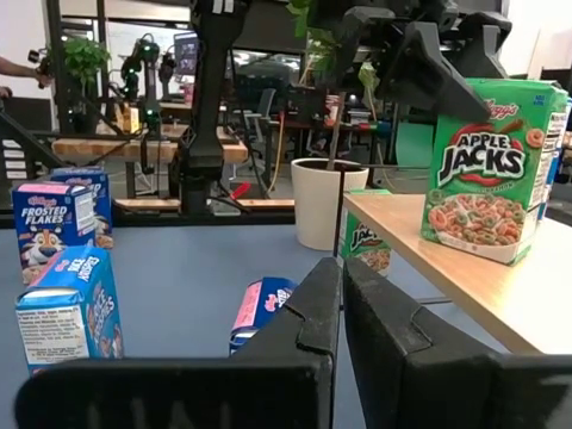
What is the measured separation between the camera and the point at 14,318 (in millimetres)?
437

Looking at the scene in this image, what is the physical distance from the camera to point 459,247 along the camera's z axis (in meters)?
0.286

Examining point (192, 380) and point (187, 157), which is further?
point (187, 157)

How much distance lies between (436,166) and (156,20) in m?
4.440

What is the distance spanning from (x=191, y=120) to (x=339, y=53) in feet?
1.544

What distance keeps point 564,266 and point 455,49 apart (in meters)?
0.187

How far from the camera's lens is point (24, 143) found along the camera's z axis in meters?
0.665

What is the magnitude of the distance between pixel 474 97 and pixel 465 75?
0.074m

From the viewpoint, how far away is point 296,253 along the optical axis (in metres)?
0.648

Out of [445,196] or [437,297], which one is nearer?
[445,196]

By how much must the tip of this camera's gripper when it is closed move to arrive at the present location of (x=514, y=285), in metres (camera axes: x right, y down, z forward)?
(0.123, 0.025, 0.124)

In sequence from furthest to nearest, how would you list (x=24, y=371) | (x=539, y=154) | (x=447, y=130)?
(x=24, y=371)
(x=447, y=130)
(x=539, y=154)

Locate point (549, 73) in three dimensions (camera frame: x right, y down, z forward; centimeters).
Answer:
(295.9, -158.5, 416.0)

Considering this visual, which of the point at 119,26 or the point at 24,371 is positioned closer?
the point at 24,371

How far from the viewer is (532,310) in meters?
0.204

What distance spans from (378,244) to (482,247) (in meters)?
0.280

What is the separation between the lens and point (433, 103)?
10.30 inches

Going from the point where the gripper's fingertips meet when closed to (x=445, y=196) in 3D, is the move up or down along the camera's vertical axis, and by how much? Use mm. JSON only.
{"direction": "up", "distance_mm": 33}

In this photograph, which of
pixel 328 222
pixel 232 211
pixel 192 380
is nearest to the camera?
pixel 192 380

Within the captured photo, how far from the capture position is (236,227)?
751 millimetres

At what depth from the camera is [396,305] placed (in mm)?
74

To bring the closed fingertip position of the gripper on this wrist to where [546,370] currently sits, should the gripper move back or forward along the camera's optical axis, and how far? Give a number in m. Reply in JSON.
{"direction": "back", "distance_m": 0.074}

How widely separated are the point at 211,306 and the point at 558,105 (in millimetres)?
398

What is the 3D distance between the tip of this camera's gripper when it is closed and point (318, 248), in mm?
557

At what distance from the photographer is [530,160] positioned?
0.241 metres

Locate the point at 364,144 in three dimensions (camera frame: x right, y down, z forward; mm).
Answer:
(952, -845, 4702)

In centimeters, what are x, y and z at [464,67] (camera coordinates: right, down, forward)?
(14.4, -11.9, 30.6)
